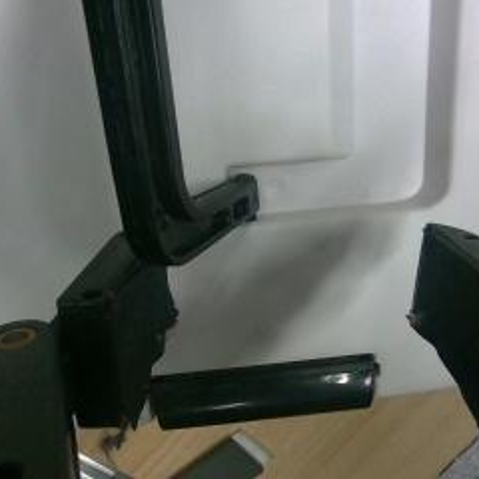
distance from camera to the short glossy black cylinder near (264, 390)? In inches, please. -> 5.2 inches from the camera.
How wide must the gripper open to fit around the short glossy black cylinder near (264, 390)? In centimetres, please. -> The short glossy black cylinder near (264, 390): about 1.7 centimetres.
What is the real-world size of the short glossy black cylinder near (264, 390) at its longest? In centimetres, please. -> That's around 6.9 centimetres.
